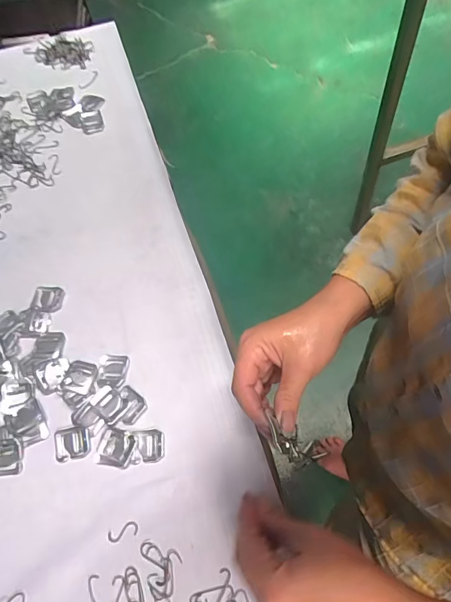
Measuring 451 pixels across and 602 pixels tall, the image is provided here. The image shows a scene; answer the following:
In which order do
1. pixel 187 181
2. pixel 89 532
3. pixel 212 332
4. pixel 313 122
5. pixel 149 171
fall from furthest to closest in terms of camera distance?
pixel 313 122 > pixel 187 181 > pixel 149 171 > pixel 212 332 > pixel 89 532

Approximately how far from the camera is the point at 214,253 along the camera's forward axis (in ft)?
4.620

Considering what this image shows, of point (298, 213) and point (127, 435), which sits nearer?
point (127, 435)

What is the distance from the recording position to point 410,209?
14.00 inches

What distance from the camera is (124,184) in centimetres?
58.6

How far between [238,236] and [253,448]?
44.60 inches

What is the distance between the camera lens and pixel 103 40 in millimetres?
730

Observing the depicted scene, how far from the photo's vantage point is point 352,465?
0.459 m

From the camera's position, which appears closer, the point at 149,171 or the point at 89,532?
the point at 89,532

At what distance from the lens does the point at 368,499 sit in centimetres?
44.2

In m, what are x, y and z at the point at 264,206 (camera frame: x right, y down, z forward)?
(0.146, -0.340, 1.549)

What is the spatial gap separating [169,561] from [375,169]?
3.608ft

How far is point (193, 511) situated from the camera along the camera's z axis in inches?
15.15

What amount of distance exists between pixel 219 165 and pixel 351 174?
49.2cm

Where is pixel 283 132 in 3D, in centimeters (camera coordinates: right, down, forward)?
(23.5, -66.1, 168.7)

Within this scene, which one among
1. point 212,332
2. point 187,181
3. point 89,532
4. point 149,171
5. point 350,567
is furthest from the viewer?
point 187,181

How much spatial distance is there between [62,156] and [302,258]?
101.6 centimetres

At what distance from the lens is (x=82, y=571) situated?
373 mm

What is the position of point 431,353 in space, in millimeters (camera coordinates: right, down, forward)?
(137, 35, 270)

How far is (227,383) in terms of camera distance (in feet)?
1.426

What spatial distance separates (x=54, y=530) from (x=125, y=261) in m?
0.291
